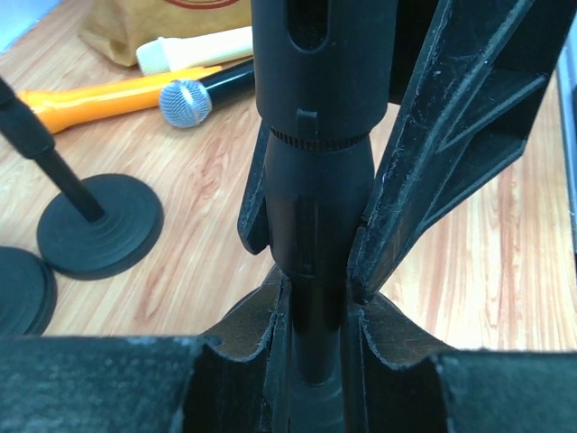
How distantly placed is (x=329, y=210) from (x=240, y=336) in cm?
3.2

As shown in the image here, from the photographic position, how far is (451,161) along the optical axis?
10.2cm

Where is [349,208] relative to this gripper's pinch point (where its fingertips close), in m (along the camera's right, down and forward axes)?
(0.002, -0.020, -0.062)

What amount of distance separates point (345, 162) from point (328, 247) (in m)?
0.023

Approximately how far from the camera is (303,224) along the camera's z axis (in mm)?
89

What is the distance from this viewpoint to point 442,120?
0.079m

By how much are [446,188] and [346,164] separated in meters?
0.045

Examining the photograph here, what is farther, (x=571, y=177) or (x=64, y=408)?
(x=571, y=177)

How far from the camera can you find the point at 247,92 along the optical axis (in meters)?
0.464

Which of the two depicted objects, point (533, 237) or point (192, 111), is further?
point (192, 111)

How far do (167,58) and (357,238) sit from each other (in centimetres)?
43.7

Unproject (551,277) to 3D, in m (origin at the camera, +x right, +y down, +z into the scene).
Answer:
(0.239, 0.055, 0.332)

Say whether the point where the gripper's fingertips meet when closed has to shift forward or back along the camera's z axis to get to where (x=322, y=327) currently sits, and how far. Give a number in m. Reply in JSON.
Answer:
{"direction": "back", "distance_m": 0.032}

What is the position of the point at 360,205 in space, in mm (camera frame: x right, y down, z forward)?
(16, -3, 88)

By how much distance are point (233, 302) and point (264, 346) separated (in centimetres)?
27.5

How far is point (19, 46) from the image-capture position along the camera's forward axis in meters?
0.542

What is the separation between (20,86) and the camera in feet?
1.638

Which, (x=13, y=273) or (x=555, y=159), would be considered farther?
(x=555, y=159)

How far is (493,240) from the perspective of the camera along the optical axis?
0.356 metres

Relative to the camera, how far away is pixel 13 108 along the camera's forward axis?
258 mm

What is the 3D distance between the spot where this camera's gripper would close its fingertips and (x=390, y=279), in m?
0.210

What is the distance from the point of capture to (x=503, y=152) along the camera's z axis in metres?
0.116

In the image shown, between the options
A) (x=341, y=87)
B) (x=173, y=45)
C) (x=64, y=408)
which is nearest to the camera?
(x=64, y=408)

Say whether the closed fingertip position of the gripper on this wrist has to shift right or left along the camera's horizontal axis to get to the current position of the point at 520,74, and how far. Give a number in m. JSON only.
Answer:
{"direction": "right", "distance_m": 0.053}

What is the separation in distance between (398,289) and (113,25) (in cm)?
46.0

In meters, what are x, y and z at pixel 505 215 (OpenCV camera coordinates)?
(0.217, -0.001, 0.370)

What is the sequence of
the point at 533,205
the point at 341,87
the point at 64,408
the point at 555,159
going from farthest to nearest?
the point at 555,159, the point at 533,205, the point at 341,87, the point at 64,408
